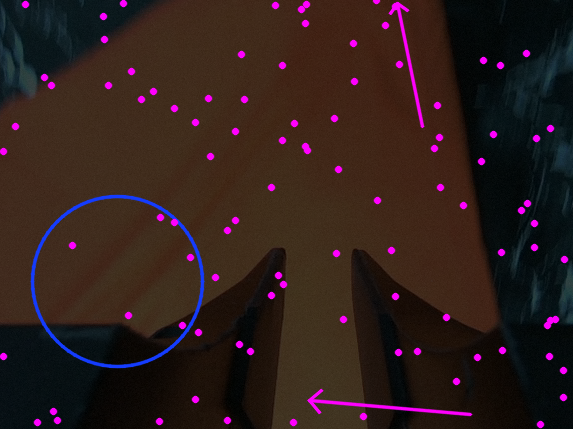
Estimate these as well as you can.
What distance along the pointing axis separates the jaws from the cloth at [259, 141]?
3.7 inches forward.
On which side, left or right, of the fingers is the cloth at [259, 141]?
The cloth at [259, 141]? left.
